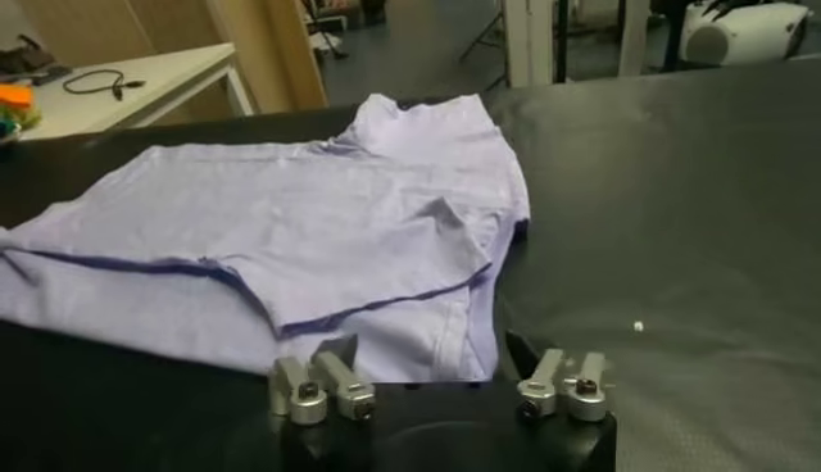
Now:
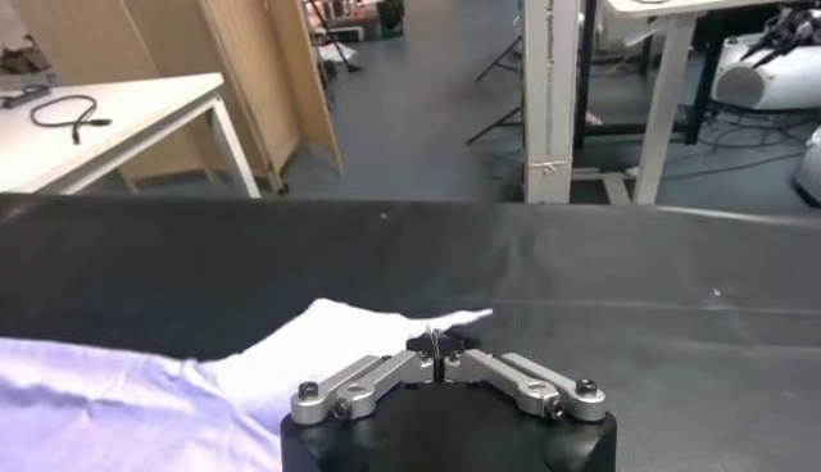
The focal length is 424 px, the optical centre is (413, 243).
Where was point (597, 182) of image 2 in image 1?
hidden
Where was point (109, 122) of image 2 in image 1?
[143, 83]
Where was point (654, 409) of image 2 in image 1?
[605, 166]
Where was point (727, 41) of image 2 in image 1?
[693, 5]
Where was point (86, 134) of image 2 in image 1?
[126, 93]
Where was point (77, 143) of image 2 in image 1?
[120, 100]
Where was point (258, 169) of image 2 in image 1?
hidden
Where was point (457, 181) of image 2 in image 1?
hidden
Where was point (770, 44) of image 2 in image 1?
[725, 1]
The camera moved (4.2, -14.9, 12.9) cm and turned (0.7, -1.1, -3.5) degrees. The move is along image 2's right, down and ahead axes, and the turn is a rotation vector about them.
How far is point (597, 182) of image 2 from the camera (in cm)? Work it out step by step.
Same point in image 1: hidden, so can't triangulate
Estimated depth ≈ 180.5 cm
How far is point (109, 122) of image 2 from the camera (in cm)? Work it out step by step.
Same point in image 1: (143, 83)
Lens distortion: small
With the camera's turn undone = (143, 83) rotated by (-0.7, 1.1, 3.5) degrees = (165, 75)
Disparity in x = 165 − 109 = 56 px
Pixels from centre = 165 − 413 = -248 px
Depth = (focal length × move right − pixels from centre × move ahead) / disparity = (424 × 4.2 − (-248) × 12.9) / 56 = (1780.8 − (-3199.2)) / 56 = 4980 / 56 = 88.9 cm
